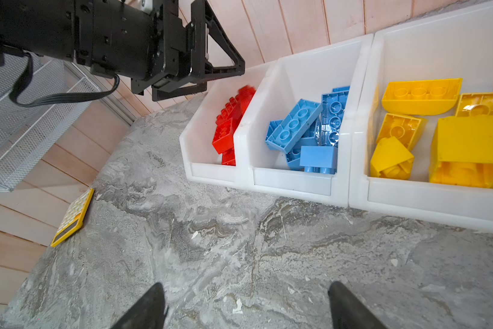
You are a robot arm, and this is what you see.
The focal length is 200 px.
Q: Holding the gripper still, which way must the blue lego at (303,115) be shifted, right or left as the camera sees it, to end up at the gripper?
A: left
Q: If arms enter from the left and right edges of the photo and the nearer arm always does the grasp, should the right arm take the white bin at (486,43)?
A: yes
